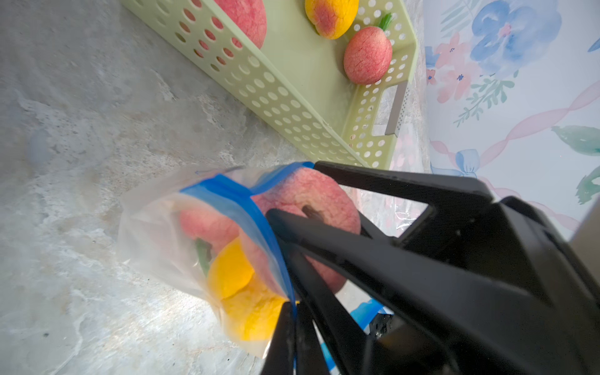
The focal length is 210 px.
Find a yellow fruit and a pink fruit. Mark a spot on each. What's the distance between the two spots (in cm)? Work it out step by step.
Yellow fruit: pixel (332, 14), depth ~ 24.8 cm
Pink fruit: pixel (367, 55), depth ~ 28.2 cm
Gap in the image plane ~ 5.9 cm
Depth gap = 28.2 - 24.8 = 3.4 cm
Total distance = sqrt(gap in the image plane**2 + depth gap**2) = sqrt(5.9**2 + 3.4**2) = 6.8 cm
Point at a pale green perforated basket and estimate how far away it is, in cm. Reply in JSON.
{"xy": [292, 94], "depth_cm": 16.6}
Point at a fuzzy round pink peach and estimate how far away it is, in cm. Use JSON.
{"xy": [309, 196], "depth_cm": 10.0}
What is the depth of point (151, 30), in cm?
16.9
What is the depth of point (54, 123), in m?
0.138
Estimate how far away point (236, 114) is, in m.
0.217
